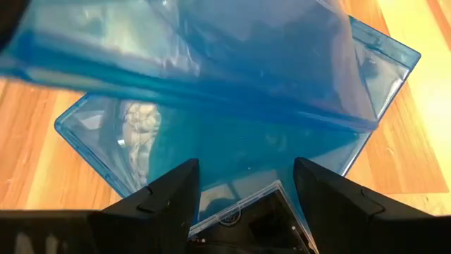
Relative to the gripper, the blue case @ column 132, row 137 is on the left.
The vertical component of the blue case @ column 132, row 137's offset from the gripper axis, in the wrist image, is 1 cm up.
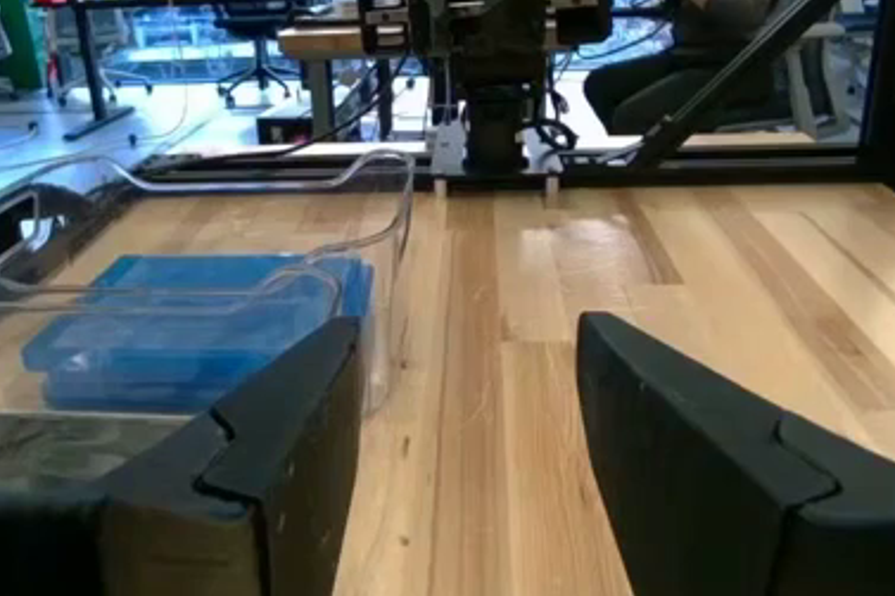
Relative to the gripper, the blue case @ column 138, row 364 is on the left.
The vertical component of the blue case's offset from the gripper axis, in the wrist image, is 16 cm down.
